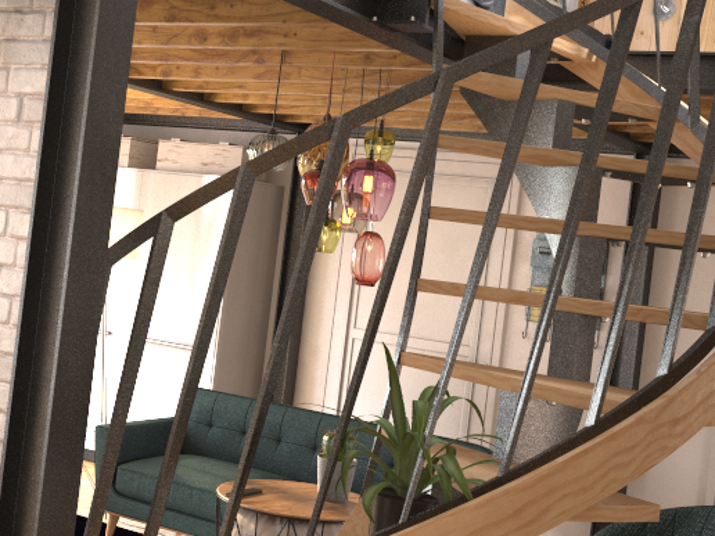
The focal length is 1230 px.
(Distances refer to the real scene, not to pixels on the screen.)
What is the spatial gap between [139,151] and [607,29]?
314cm

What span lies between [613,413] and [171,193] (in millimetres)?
5353

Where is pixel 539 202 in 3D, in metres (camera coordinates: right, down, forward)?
(0.61, -0.22, 4.16)

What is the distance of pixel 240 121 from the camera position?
8269 millimetres

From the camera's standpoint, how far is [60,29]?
283 centimetres

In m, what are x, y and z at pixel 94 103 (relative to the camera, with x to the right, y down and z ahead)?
(-0.60, -0.38, 2.78)

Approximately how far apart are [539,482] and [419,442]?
0.93ft

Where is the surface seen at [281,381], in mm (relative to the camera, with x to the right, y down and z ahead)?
(-496, 741, 8029)

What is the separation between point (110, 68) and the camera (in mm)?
2813

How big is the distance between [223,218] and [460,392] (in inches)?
71.8

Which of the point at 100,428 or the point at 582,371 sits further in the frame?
the point at 100,428

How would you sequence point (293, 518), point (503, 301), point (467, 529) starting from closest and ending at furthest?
point (467, 529) < point (503, 301) < point (293, 518)

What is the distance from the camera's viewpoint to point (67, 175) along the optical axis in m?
2.85

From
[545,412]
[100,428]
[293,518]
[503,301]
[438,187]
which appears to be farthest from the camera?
[438,187]

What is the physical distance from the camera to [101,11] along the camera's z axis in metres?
2.77

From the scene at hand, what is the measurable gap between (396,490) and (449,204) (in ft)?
15.5

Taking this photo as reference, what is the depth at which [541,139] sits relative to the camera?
4182 mm

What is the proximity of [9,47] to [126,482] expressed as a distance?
3.54 metres

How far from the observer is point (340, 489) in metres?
4.98

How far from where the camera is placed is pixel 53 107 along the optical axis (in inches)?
112

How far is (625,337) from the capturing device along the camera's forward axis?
275 inches

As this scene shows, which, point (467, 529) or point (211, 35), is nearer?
point (467, 529)

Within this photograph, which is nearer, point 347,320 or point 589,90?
point 589,90
